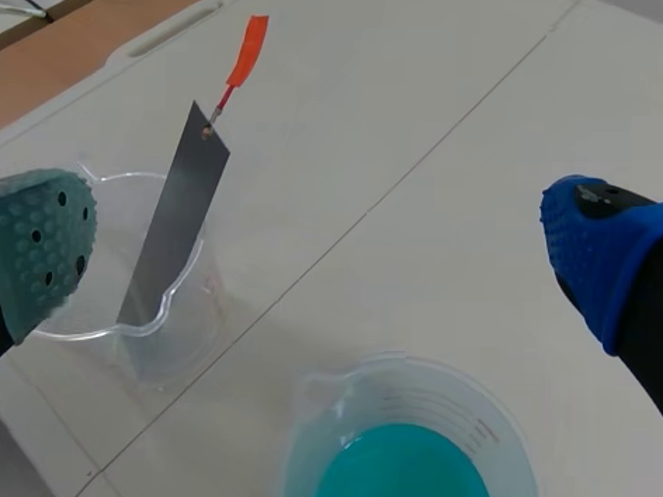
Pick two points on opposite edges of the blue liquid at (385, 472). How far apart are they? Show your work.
Physical span ≈ 7.1 cm
Opposite edges: (325, 472), (476, 472)
Span in the image = 476 - 325 = 151 px
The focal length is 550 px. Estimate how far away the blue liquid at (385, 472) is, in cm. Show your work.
Depth = focal length * physical span / span in the image = 550 * 7.1 / 151 = 25.9 cm
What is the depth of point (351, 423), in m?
0.25
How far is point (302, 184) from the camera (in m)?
0.39
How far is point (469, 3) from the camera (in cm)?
51.7
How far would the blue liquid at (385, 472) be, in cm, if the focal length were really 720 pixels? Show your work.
Depth = focal length * physical span / span in the image = 720 * 7.1 / 151 = 33.9 cm
